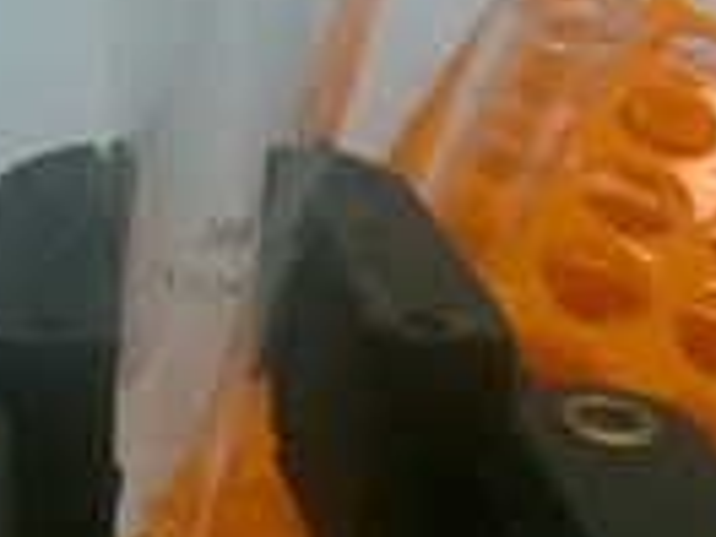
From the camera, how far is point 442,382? 81 mm.
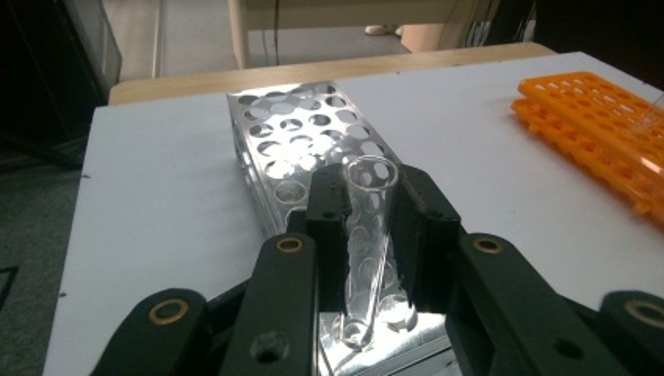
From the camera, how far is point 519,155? 385 mm.
